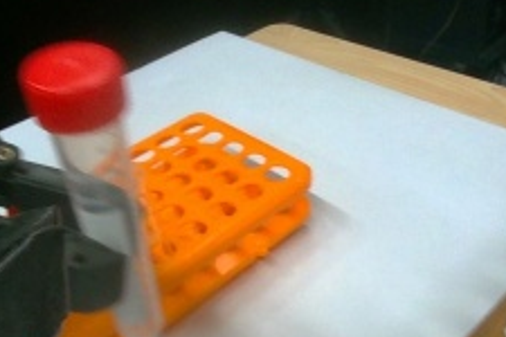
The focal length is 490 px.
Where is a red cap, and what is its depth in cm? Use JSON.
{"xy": [70, 73], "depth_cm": 10.2}
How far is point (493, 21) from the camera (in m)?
1.567
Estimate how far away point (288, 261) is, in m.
0.317
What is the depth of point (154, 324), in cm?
15.9
